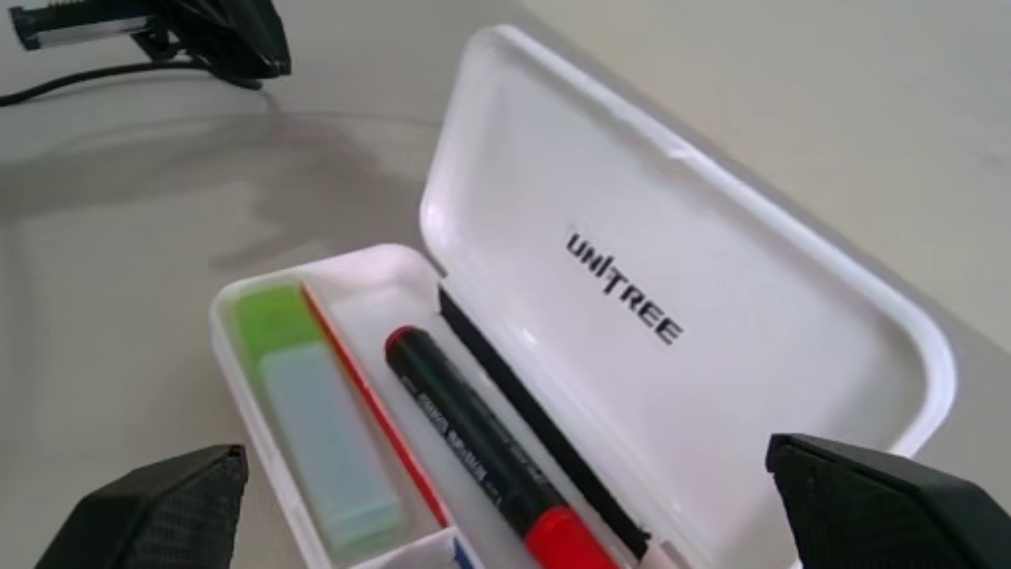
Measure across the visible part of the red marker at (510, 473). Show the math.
Real size ≈ 1.7 cm
Endpoints: (487, 493), (529, 458)
Size in pixels = √((529 − 487)² + (493 − 458)²) = 55 px
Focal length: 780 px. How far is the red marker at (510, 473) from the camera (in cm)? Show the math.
Depth = focal length × real size ÷ size in pixels = 780 × 1.7 ÷ 55 = 24.1 cm
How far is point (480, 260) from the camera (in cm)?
30.1
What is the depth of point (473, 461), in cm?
24.8
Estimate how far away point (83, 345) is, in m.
0.304
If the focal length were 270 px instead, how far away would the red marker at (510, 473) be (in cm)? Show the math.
Depth = focal length × real size ÷ size in pixels = 270 × 1.7 ÷ 55 = 8.3 cm
